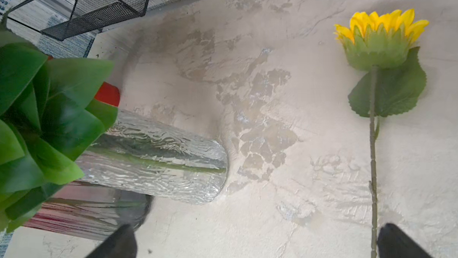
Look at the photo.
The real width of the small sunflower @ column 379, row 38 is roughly 5.2cm.
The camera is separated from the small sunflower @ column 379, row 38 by 25.2cm.
